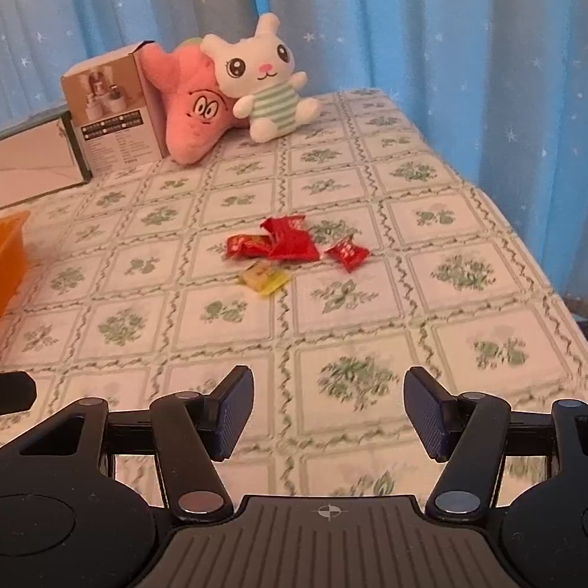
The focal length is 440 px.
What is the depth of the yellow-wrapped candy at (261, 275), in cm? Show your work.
True size ≈ 3.6 cm
Opposite edges: (248, 267), (281, 288)
Size in pixels = √((281 - 248)² + (288 - 267)²) = 39 px
Distance from the camera = focal length · true size / size in pixels = 440 · 3.6 / 39 = 40.6 cm
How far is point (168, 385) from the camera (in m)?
0.308
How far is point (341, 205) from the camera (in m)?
0.459
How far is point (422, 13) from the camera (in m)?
0.715
